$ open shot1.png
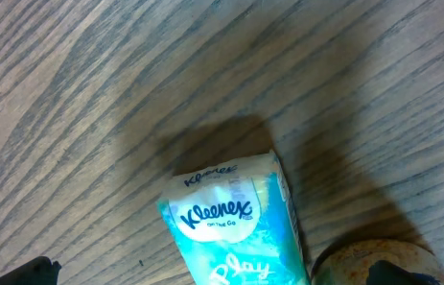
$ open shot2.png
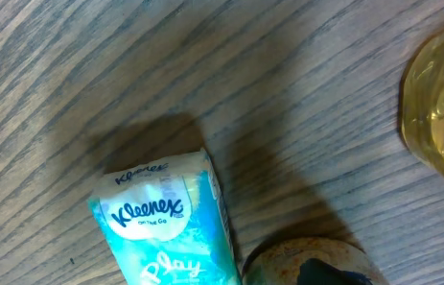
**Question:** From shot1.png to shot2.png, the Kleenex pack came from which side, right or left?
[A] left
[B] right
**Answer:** B

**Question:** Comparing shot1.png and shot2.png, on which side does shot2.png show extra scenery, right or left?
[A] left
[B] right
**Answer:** B

